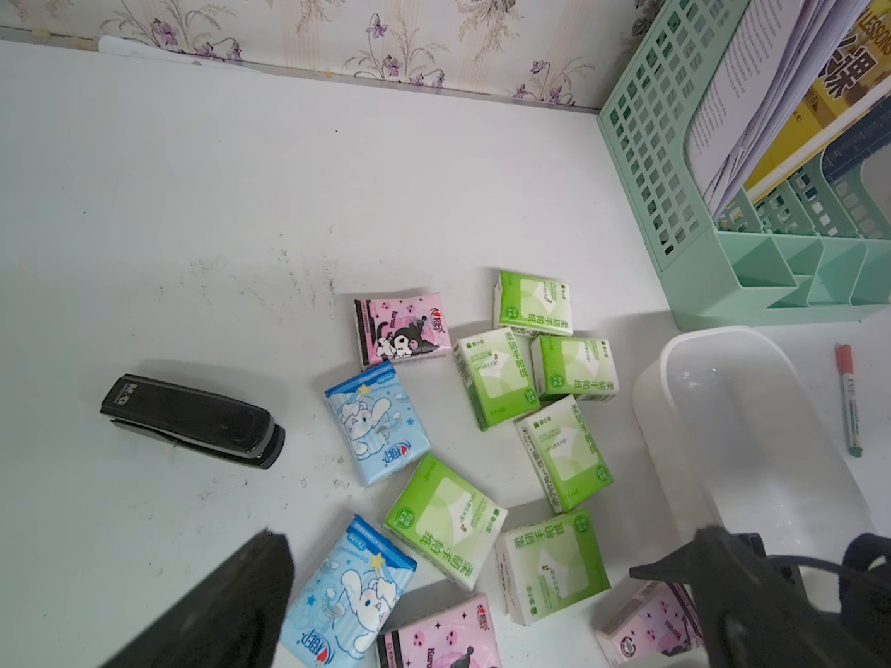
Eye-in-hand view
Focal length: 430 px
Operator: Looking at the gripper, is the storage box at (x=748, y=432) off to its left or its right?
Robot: Right.
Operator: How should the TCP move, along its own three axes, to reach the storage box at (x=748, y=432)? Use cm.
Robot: 26.4 centimeters to the right / 21.7 centimeters down / 27.4 centimeters forward.
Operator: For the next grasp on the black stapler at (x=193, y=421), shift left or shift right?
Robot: Left.
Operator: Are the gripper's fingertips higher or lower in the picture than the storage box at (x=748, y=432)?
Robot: Lower.
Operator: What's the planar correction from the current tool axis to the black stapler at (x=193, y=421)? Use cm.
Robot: 18.8 centimeters to the left / 9.3 centimeters down.
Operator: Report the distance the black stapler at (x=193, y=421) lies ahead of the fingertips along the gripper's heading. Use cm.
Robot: 14.6 centimeters.
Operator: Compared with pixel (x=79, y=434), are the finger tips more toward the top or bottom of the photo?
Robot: Bottom.
